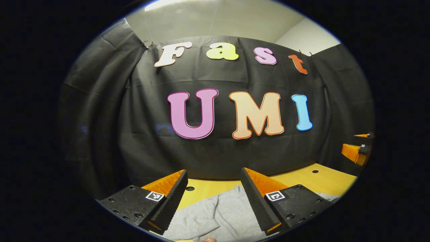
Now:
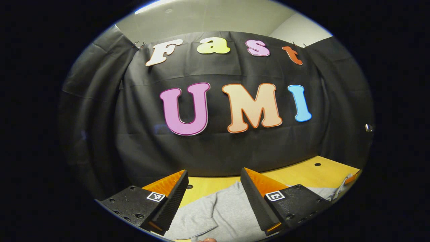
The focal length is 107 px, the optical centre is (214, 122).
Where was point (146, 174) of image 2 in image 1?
[147, 174]
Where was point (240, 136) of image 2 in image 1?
[244, 142]
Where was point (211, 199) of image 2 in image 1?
[212, 201]
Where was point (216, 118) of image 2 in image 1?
[222, 124]
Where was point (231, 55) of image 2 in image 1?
[240, 62]
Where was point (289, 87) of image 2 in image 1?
[292, 97]
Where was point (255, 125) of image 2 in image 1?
[258, 133]
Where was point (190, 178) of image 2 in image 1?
[191, 179]
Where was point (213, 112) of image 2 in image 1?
[219, 117]
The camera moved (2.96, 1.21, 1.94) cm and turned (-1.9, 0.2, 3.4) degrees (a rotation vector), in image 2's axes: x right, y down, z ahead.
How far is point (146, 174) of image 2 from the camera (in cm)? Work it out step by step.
Match in image 1: (147, 174)
Lens distortion: too large to triangulate
Depth ≈ 54.5 cm
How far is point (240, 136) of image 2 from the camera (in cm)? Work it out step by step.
Match in image 1: (244, 142)
Lens distortion: small
Corrected for the turn = (244, 142) rotated by (1.9, -0.2, -3.4) degrees = (244, 137)
Disparity in x = 244 - 240 = 4 px, too small to triangulate
Depth ≈ 56.4 cm
